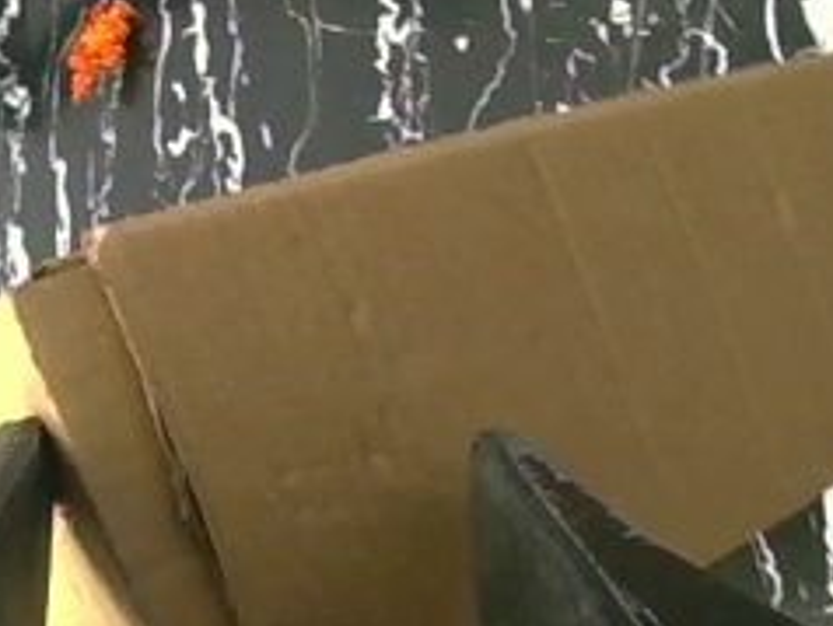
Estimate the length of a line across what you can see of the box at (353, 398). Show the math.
Actual span ≈ 5.3 cm
Endpoints: (238, 196), (471, 607)
Span in the image = √((471 − 238)² + (607 − 196)²) = 472 px
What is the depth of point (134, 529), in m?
0.139
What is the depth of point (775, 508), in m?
0.184
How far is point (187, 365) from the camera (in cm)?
14.4
